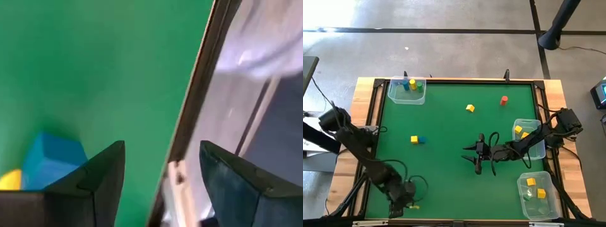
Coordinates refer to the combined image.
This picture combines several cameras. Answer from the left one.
end effector lateral offset to the blue cube at (x=51, y=160) (cm; positive means right): -6
the blue cube at (x=51, y=160) vertical displacement from TCP boresight, wrist camera (cm; use signs: + is down): 1
the blue cube at (x=51, y=160) depth (from camera) (cm): 12
